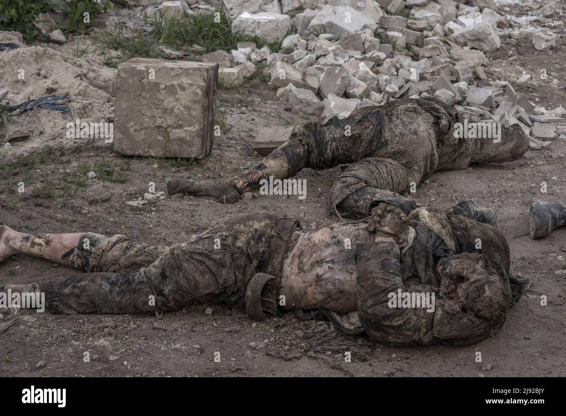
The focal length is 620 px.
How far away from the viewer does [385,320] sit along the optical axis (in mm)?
2969

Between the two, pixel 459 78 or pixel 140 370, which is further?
pixel 459 78

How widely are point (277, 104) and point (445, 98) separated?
5.84ft

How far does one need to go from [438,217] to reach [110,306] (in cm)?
185

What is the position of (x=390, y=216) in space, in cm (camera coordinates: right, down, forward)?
(56, 4, 321)

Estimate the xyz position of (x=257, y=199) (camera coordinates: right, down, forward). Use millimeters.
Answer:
(-197, -70, 4859)

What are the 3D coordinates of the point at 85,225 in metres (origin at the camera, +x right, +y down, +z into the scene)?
(-1.37, 0.12, 4.29)

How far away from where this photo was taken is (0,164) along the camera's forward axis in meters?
4.99

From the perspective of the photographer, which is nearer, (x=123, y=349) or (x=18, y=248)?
(x=123, y=349)

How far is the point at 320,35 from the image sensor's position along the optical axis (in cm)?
788

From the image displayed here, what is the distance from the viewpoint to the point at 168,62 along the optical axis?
17.6 feet

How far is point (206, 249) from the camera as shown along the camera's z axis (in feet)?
10.6

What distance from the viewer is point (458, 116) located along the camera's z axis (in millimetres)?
5480

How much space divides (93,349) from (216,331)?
63cm

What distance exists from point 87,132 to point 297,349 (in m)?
3.33

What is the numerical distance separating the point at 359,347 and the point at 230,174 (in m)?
2.50

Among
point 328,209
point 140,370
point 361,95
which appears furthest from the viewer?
point 361,95

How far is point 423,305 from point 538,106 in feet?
16.8

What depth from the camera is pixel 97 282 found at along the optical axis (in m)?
3.37

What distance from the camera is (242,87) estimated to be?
6918 mm

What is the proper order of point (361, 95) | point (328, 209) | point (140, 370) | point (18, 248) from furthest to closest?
point (361, 95) → point (328, 209) → point (18, 248) → point (140, 370)

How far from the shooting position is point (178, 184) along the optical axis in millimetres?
4703
